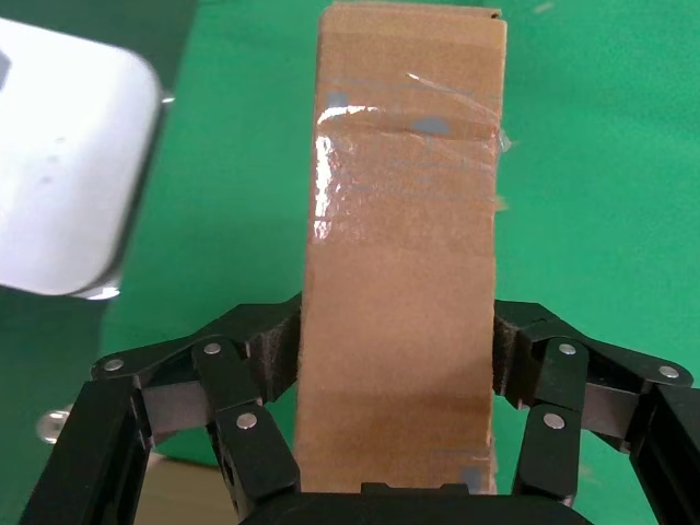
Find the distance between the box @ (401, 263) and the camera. 125 millimeters
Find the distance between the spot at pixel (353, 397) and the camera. 125 millimeters
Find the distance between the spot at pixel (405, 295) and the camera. 125 millimeters
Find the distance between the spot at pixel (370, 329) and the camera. 125 millimeters
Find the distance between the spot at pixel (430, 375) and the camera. 125 millimeters
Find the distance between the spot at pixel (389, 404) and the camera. 125 millimeters
